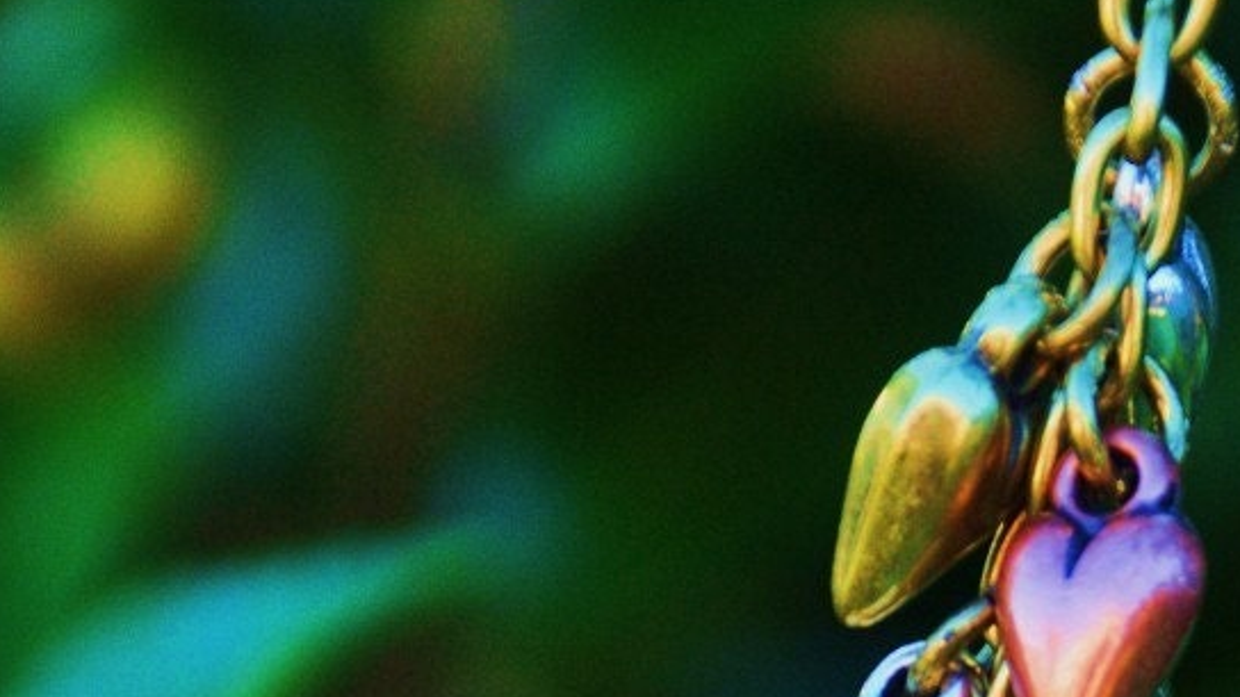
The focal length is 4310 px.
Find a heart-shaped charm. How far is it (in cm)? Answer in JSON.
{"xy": [1095, 609], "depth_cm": 13.7}
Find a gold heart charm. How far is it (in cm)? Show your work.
Position in the image: (935, 461)
Edges: (851, 622), (1029, 279)
Apparent size = √((1029 − 851)² + (622 − 279)²) = 386 px
Actual size ≈ 1.3 cm
Depth = focal length × actual size / apparent size = 4310 × 1.3 / 386 = 14.5 cm
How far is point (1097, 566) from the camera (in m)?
0.138
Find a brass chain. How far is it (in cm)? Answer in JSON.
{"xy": [1072, 422], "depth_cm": 14.1}
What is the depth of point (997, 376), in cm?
14.1
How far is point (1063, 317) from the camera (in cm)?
14.3
